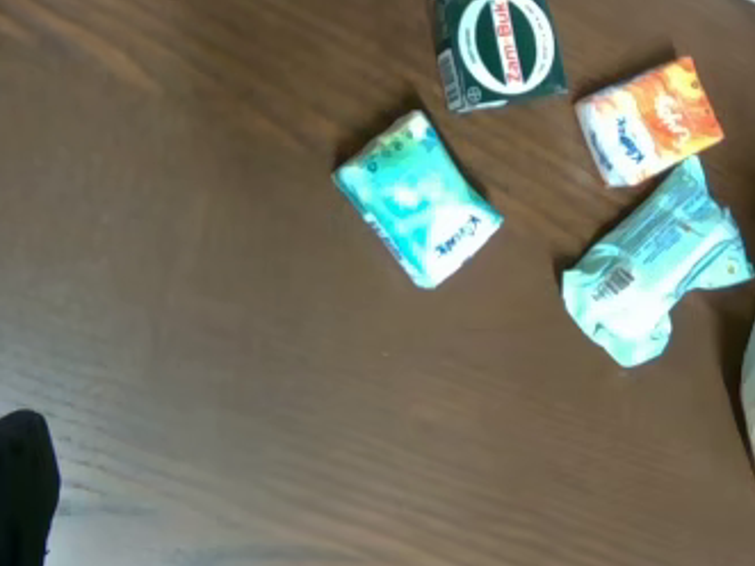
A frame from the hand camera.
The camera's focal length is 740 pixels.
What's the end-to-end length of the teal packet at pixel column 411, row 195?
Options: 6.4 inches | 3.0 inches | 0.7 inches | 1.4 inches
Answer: 3.0 inches
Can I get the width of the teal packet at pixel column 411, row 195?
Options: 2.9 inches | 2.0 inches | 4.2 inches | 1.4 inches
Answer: 2.0 inches
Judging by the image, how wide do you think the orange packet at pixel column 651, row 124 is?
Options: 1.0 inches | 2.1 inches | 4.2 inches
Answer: 2.1 inches
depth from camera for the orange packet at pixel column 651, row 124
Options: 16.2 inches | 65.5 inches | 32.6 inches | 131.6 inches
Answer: 16.2 inches
